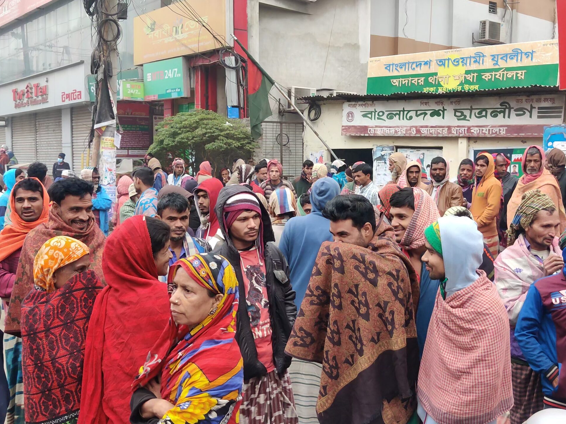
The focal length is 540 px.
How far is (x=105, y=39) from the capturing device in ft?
28.5

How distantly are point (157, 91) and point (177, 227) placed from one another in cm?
1684

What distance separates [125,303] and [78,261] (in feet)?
1.21

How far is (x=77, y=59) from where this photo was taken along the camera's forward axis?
25.1 metres

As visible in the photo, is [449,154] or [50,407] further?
[449,154]

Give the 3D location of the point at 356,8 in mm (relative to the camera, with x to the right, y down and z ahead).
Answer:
(2664, -7320, 19299)

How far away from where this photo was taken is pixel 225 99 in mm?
18735

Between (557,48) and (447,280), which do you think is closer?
(447,280)

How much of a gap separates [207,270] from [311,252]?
1.95 meters

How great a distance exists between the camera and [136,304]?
8.31 feet

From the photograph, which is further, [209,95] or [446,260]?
[209,95]

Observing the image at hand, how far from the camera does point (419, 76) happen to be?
52.7 feet

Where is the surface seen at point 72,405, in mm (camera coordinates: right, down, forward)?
(-975, 897, 2541)

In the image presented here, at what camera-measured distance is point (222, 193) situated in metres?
3.22

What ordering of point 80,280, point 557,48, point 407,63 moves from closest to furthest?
1. point 80,280
2. point 557,48
3. point 407,63

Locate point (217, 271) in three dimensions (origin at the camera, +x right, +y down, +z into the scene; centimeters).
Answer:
(-27, 24, 221)

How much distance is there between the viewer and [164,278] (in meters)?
3.30

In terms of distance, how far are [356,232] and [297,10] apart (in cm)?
1719

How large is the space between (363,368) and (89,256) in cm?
156

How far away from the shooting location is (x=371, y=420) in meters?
2.49

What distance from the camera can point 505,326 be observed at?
7.78 feet

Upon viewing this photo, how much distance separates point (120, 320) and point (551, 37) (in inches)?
1042

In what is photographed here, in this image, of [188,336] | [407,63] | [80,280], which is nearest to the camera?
[188,336]
